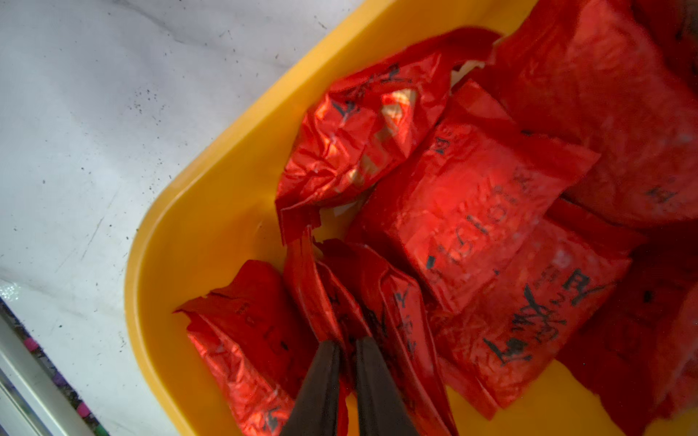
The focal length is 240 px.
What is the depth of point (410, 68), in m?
0.080
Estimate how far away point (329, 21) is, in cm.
13.2
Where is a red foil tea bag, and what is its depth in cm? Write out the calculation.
Pixel: (379, 109)
Endpoints: (344, 78), (406, 158)
Size in pixels = sqrt((406 - 344)^2 + (158 - 78)^2) = 101 px
Real size: about 3.3 cm
Depth = focal length * real size / size in pixels = 240 * 3.3 / 101 = 7.8 cm
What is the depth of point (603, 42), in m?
0.075
